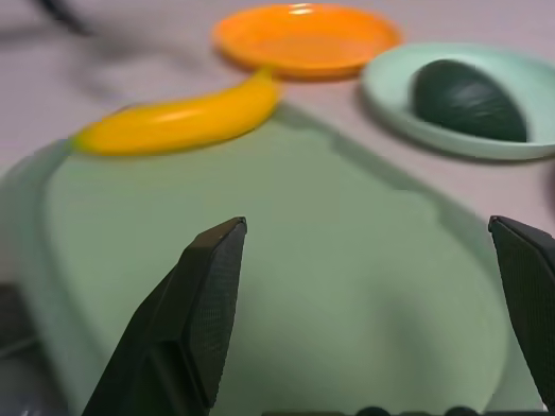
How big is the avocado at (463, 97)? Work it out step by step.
Physical span ≈ 7.8 cm
Opposite edges: (413, 84), (521, 113)
Span in pixels = √((521 − 413)² + (113 − 84)²) = 112 px
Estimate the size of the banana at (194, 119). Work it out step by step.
Physical span ≈ 14.2 cm
Opposite edges: (86, 151), (279, 94)
Span in pixels = √((279 − 86)² + (151 − 94)²) = 201 px
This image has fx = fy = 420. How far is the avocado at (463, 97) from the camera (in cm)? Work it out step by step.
Distance from the camera = focal length × physical span / span in pixels = 420 × 7.8 / 112 = 29.2 cm
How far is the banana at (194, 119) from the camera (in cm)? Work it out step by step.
Distance from the camera = focal length × physical span / span in pixels = 420 × 14.2 / 201 = 29.7 cm
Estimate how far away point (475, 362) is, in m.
0.18
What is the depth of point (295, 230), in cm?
23.2
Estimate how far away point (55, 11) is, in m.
0.30
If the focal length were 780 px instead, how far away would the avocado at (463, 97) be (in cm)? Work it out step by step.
Distance from the camera = focal length × physical span / span in pixels = 780 × 7.8 / 112 = 54.3 cm
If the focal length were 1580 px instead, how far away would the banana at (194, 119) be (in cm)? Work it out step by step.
Distance from the camera = focal length × physical span / span in pixels = 1580 × 14.2 / 201 = 111.6 cm
